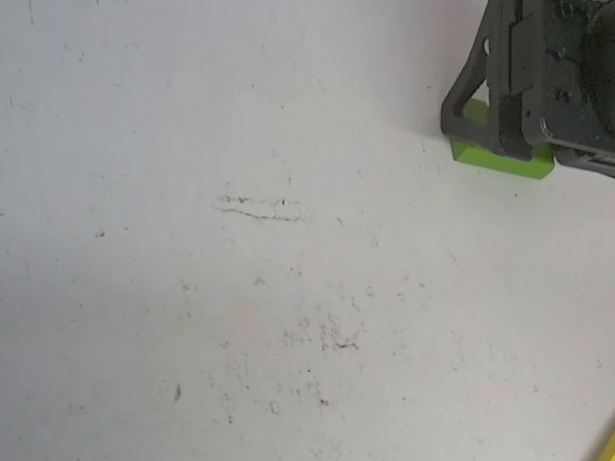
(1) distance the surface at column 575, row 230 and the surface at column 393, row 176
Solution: About 13.0 cm.
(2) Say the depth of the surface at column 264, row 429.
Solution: About 24.8 cm from the camera.
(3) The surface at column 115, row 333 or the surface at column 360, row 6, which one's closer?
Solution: The surface at column 115, row 333 is nearer the lens.
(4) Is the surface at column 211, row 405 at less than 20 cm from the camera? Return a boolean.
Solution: false
